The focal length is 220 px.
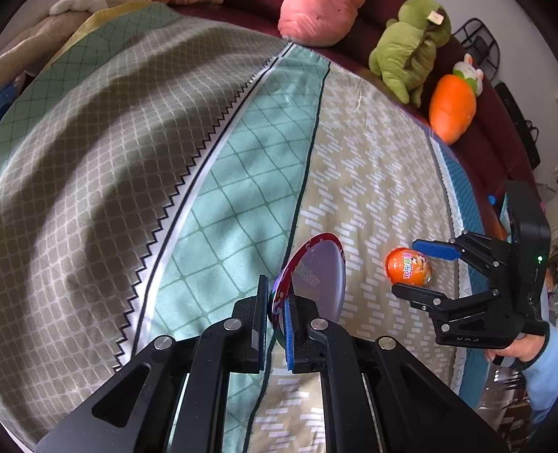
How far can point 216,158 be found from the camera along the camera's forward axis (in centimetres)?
17.6

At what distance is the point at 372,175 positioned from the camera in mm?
248

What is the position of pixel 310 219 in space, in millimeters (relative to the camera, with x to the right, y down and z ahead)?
(26, -6, 185)

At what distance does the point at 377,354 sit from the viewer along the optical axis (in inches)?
2.43

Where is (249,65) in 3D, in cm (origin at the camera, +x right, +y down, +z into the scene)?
(-4.0, -22.7, 25.1)

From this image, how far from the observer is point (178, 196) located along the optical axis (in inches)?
5.99

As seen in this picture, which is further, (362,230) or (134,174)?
(362,230)

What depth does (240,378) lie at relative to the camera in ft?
0.369

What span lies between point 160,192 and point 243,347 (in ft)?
0.413

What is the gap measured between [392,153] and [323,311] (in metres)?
0.272

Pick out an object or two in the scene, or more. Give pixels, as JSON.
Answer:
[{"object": "blue sleeve", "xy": [541, 364]}, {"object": "orange carrot", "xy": [451, 105]}]

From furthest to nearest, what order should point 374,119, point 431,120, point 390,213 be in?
point 431,120 → point 374,119 → point 390,213

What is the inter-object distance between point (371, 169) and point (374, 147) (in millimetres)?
51

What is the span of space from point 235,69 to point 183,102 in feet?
0.368

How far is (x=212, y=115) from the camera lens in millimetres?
187

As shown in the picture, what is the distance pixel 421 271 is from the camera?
184mm

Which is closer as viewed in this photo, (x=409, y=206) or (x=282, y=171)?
(x=282, y=171)

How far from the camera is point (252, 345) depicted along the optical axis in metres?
0.072
